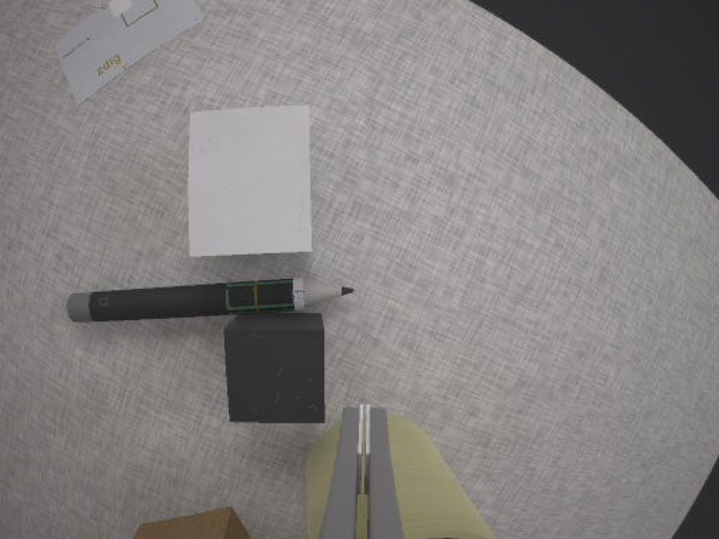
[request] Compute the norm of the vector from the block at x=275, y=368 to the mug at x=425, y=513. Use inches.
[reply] 3.2 inches
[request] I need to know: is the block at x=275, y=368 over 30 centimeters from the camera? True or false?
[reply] false
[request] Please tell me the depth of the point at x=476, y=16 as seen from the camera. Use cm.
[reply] 20.1 centimeters
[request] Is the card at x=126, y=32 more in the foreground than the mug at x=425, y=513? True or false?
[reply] false
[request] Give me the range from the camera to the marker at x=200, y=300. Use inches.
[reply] 7.0 inches
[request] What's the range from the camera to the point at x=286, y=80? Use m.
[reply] 0.190 meters
